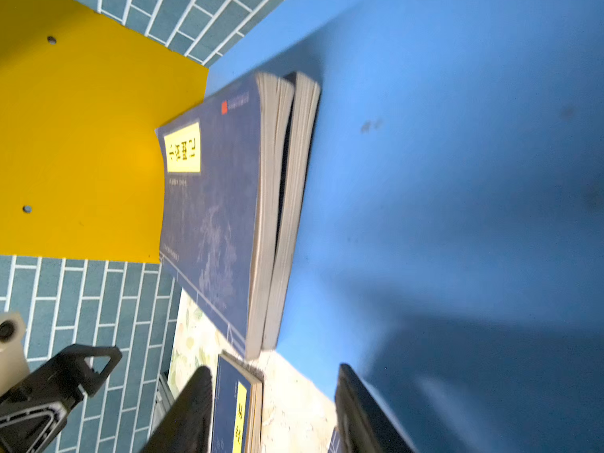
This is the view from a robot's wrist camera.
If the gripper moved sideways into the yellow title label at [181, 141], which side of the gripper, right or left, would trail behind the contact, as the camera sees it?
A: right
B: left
A
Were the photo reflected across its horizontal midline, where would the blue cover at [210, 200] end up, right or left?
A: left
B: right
A
